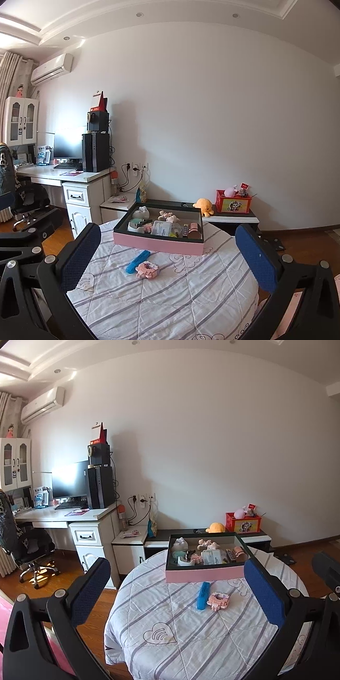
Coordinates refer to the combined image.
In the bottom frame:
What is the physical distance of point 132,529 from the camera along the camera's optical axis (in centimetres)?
162.2

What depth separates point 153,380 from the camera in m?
1.355

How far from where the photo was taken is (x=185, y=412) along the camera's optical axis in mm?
1439

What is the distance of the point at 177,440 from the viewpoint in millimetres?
1512

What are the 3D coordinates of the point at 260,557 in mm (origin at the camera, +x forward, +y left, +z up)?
(522, -344, -179)

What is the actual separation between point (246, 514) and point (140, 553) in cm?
113.4

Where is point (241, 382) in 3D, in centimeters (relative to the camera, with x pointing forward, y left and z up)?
(129.5, -80.6, 149.6)

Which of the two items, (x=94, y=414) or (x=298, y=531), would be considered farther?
(x=298, y=531)

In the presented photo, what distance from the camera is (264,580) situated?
7.5 cm

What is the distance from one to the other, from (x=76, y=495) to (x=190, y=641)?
1.692 meters

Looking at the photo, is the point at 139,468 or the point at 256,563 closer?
the point at 256,563

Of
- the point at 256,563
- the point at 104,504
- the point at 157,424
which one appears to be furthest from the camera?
the point at 157,424

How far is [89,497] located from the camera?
4.329 feet

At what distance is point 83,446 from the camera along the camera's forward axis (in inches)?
61.16

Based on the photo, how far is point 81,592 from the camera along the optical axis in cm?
6.8

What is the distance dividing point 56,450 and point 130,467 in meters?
1.100

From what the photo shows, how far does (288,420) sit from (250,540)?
156.8 centimetres
